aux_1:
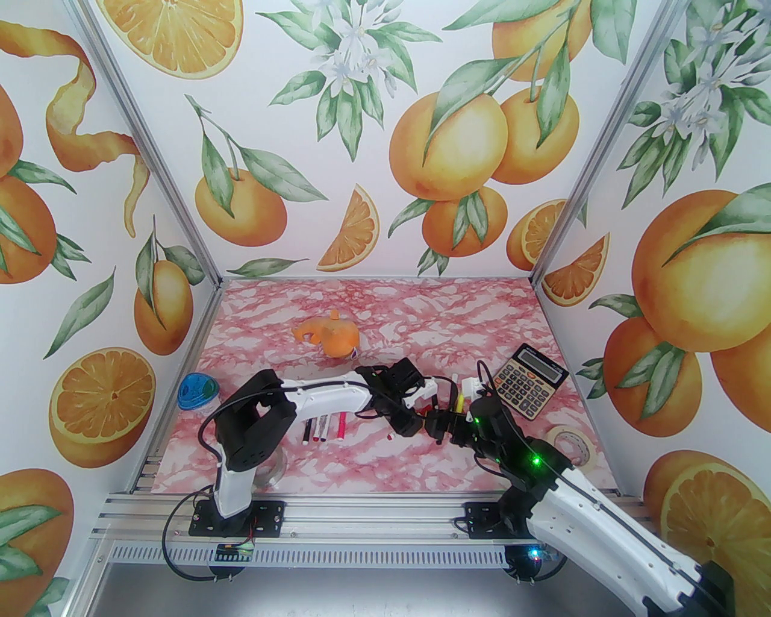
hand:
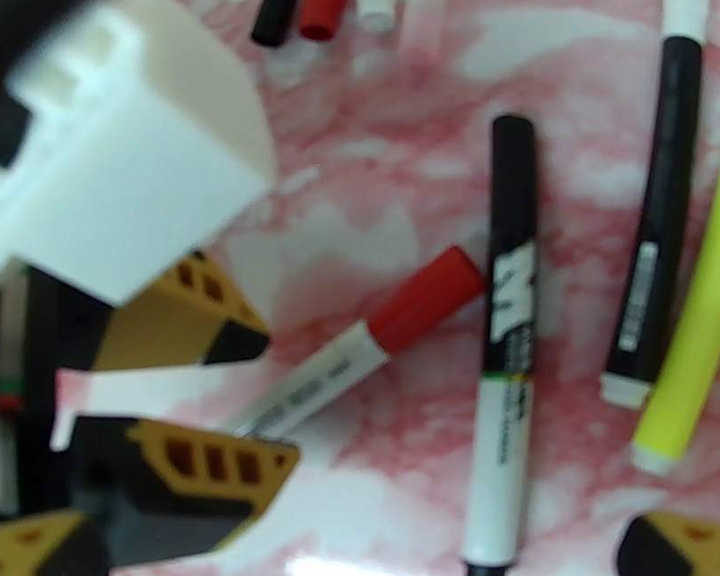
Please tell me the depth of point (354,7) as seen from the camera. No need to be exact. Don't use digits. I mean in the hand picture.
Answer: two hundred thirty-three millimetres
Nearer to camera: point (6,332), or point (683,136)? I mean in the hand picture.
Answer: point (6,332)
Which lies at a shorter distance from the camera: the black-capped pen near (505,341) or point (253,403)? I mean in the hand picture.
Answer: the black-capped pen near (505,341)
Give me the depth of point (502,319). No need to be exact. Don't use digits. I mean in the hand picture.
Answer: one hundred sixty-eight millimetres
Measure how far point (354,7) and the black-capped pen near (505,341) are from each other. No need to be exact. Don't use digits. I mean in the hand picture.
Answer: one hundred fifty-five millimetres
